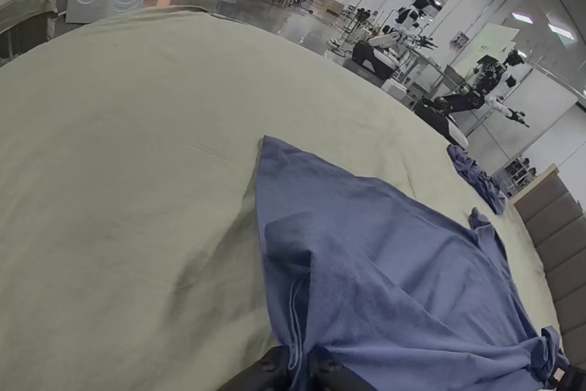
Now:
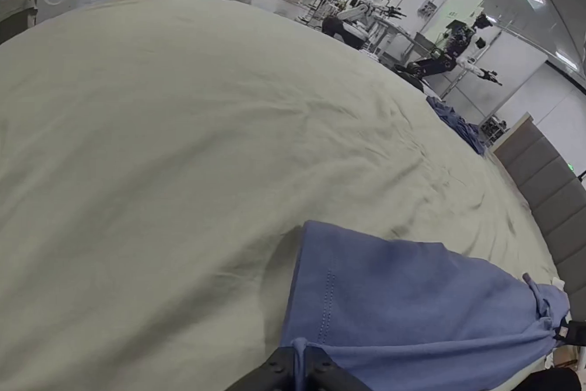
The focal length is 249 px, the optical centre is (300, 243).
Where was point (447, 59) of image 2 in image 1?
[475, 96]
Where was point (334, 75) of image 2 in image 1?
[331, 136]
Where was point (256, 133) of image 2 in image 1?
[181, 271]
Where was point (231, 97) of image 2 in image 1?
[169, 204]
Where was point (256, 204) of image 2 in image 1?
[159, 383]
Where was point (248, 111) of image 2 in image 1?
[183, 229]
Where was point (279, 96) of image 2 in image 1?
[236, 192]
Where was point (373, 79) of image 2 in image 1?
[385, 133]
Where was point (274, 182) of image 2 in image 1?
[184, 351]
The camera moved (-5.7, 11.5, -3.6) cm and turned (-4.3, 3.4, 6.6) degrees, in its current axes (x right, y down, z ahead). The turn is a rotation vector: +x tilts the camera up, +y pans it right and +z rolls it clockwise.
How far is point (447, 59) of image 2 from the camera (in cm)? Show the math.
Same point in image 1: (475, 96)
Lens distortion: too large to triangulate
Estimated depth ≈ 187.5 cm
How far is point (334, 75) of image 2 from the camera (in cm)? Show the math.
Same point in image 1: (331, 136)
Lens distortion: too large to triangulate
Estimated depth ≈ 40.6 cm
